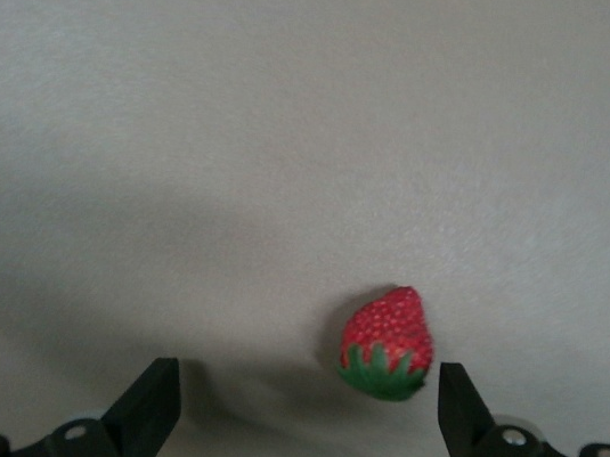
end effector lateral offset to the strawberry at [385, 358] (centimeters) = 2.5 to the right
